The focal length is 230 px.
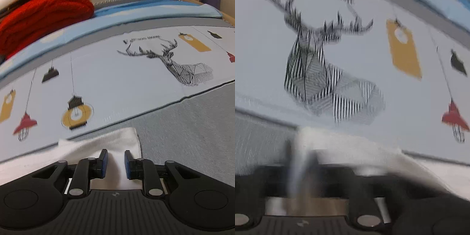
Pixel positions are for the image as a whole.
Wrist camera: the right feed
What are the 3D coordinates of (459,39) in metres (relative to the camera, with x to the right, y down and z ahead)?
(0.293, -0.194, 0.521)

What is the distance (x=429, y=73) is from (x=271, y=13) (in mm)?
264

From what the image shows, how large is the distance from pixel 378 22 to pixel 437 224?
352mm

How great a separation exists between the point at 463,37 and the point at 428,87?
328 mm

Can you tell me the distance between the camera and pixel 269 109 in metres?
0.20

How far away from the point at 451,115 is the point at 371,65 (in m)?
0.16

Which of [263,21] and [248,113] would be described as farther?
[263,21]

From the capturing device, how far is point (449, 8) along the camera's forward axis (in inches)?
22.41

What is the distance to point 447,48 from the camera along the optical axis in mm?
450

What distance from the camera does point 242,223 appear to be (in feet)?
0.18

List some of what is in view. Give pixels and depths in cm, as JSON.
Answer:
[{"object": "deer", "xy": [320, 74], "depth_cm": 24.5}]

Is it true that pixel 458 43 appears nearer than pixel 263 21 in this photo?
No

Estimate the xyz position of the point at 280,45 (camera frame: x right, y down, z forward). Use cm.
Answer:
(-8.0, -8.2, 23.6)

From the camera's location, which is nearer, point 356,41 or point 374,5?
point 356,41

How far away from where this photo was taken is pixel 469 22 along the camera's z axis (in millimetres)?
612

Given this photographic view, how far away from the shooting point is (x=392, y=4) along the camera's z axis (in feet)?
1.38

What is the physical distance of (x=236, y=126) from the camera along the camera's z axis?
175 millimetres

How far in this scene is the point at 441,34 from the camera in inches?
18.56
